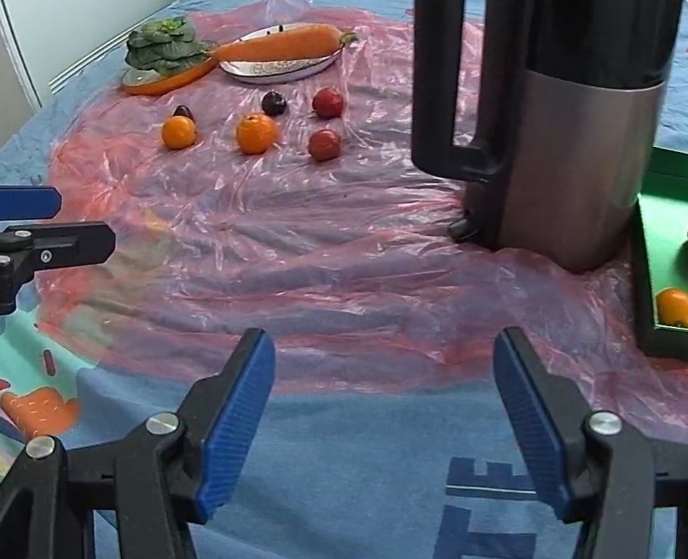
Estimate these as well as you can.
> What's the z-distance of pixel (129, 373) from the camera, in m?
About 0.30m.
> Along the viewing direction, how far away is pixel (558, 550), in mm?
Approximately 190mm.
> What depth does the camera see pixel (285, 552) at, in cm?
Maybe 21cm.
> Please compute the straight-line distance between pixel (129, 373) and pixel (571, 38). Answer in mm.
~356mm
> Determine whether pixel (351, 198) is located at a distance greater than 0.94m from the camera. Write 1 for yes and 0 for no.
0
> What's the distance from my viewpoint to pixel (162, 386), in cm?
It's about 29cm away.
